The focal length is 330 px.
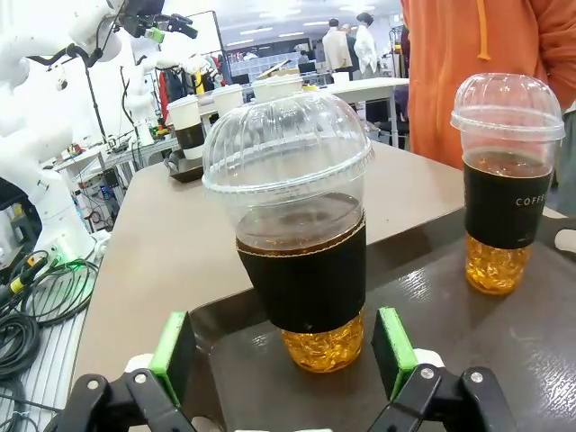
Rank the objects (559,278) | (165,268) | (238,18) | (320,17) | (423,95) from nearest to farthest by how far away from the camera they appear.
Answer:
(559,278)
(165,268)
(423,95)
(238,18)
(320,17)

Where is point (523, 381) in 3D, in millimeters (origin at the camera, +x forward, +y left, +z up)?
(165, -162, -109)

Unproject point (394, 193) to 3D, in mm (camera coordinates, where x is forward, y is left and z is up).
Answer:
(466, -156, 46)

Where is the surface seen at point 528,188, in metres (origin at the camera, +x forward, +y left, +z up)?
(0.183, -0.166, 0.024)

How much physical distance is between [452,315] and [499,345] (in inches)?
1.95

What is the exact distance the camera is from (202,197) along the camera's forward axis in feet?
1.971

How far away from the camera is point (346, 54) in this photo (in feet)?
15.499

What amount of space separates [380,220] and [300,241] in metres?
0.272

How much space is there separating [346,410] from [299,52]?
6174 millimetres

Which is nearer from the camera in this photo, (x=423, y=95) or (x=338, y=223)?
(x=338, y=223)

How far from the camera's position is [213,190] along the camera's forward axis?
0.152 meters

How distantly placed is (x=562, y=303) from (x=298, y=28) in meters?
6.068

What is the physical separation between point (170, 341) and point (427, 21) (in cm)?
73.7

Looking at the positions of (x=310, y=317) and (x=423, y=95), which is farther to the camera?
(x=423, y=95)

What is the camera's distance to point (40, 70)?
1916mm

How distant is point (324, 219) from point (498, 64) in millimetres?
556

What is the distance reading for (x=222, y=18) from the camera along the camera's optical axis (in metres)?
4.457

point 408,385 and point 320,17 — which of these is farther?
point 320,17

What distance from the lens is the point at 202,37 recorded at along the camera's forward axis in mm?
4223

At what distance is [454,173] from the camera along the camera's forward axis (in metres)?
0.500

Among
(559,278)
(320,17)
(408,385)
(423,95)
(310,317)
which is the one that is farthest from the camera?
(320,17)

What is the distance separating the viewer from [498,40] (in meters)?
0.434

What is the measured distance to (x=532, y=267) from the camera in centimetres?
25.8
